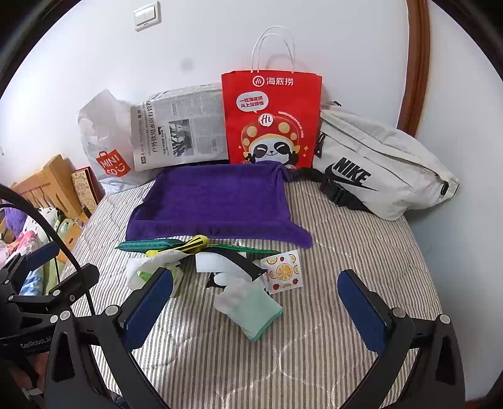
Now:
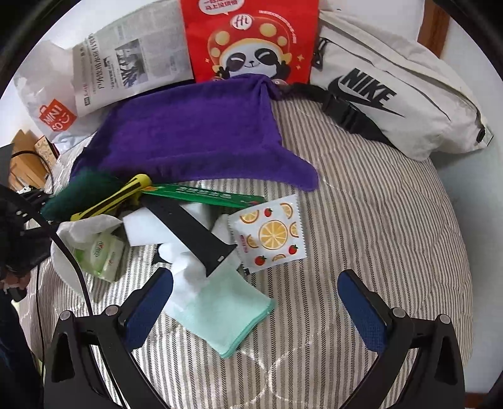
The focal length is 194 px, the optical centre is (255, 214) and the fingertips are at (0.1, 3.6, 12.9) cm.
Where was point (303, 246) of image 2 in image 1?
[301, 279]
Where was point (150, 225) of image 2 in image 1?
[215, 259]
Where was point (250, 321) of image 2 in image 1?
[269, 318]
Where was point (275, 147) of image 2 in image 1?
[286, 222]
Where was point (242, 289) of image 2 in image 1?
[265, 299]
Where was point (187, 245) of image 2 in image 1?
[242, 271]
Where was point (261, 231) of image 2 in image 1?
[277, 269]
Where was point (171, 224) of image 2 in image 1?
[231, 258]
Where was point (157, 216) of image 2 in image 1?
[220, 254]
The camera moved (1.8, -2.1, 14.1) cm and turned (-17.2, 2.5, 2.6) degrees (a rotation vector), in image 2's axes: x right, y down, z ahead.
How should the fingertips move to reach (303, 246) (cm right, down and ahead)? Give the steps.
Same point in image 1: (301, 279)
Lens distortion: too large to triangulate
Depth by eye ~ 18.4 cm
Right of the camera ~ 4.7 cm
Down from the camera ~ 3.2 cm
From the fingertips = (right, down, depth) - fingertips = (4.7, 3.2, 18.4) - (0.1, 3.6, 12.9) = (4.6, -0.4, 5.5) cm
Between the fingers? no
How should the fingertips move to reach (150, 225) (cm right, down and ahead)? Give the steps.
Same point in image 1: (215, 259)
Lens distortion: too large to triangulate
Depth by eye ~ 15.3 cm
Right of the camera ~ -9.3 cm
Down from the camera ~ 1.0 cm
From the fingertips = (right, down, depth) - fingertips = (-9.3, 1.0, 15.3) - (0.1, 3.6, 12.9) = (-9.4, -2.6, 2.4) cm
Between the fingers? no
